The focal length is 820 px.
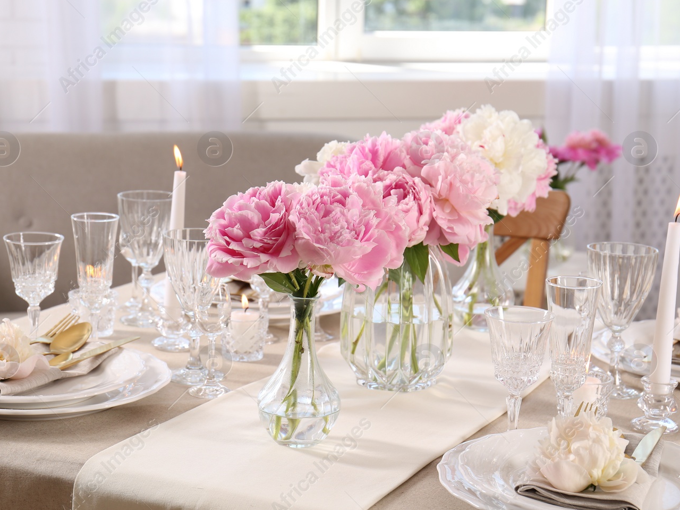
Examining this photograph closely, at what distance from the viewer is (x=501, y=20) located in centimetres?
359

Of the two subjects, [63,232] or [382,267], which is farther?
[63,232]

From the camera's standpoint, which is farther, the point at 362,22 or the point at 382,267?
the point at 362,22

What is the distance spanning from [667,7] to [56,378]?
119 inches

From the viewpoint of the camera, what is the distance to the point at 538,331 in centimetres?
90

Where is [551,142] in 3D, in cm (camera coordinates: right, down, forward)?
(84, -45, 325)

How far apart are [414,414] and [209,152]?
1.65m

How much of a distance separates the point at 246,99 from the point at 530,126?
1.93m

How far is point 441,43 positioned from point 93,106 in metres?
1.56

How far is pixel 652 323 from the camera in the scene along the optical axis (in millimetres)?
1424

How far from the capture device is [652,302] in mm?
3466

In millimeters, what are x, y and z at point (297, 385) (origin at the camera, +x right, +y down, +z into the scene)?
(-48, 149, 933)

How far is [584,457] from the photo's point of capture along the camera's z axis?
759 mm

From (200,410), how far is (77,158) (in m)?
1.54

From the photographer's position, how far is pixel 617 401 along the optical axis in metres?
1.13

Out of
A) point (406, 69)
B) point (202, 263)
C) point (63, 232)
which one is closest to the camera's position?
point (202, 263)

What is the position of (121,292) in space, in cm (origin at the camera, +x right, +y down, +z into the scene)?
(-44, 8, 163)

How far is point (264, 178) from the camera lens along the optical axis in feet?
8.34

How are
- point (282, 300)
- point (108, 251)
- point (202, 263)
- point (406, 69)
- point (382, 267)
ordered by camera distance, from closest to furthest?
point (382, 267)
point (202, 263)
point (108, 251)
point (282, 300)
point (406, 69)

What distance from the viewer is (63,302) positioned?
241 cm

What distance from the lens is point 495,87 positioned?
3.25 meters

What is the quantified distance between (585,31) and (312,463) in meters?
2.75

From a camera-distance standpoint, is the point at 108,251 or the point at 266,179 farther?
the point at 266,179
